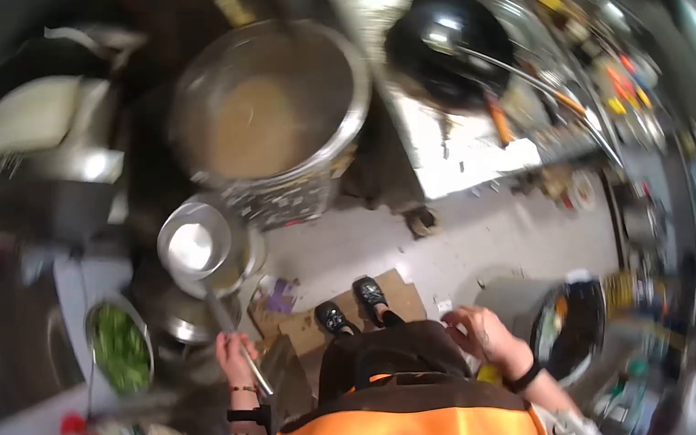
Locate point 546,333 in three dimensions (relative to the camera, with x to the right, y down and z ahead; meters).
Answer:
(0.935, 0.524, 0.995)

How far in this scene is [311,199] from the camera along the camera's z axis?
2.063ft

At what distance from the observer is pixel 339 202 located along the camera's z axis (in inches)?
54.80

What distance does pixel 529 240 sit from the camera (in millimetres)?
1440

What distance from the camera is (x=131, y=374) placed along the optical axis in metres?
0.683

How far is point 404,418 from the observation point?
198 mm

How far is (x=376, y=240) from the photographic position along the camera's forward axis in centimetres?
140.9

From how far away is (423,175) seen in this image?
644mm

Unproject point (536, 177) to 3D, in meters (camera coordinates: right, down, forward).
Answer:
(1.060, -0.244, 1.318)

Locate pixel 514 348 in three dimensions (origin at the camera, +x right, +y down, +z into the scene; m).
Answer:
(0.252, 0.192, 0.334)

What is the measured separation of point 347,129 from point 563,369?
1333mm

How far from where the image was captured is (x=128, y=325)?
763 millimetres

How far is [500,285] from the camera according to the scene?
1.392 m

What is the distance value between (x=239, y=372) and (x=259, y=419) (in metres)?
0.097

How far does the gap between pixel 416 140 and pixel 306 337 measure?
3.480ft
